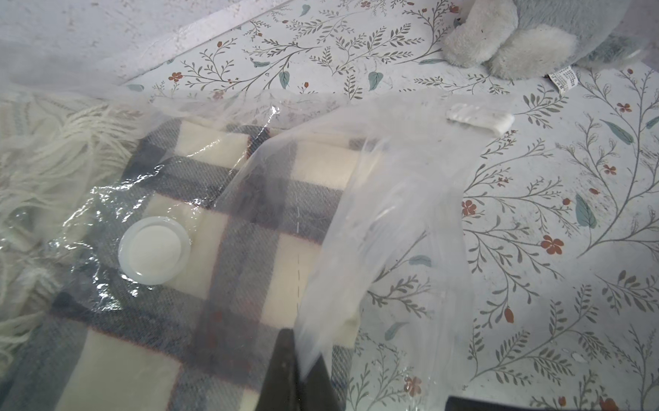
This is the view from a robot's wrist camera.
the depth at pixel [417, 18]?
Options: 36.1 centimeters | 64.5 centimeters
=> 36.1 centimeters
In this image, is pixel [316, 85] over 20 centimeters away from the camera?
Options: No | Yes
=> Yes
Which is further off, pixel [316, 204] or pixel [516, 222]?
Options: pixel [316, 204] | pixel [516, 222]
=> pixel [516, 222]
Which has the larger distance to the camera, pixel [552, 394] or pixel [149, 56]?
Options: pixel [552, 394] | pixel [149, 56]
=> pixel [149, 56]
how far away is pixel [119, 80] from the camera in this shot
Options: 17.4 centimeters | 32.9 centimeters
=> 32.9 centimeters
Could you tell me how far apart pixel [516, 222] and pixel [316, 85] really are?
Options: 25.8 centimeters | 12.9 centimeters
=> 25.8 centimeters
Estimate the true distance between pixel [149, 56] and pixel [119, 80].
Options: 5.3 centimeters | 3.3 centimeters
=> 5.3 centimeters
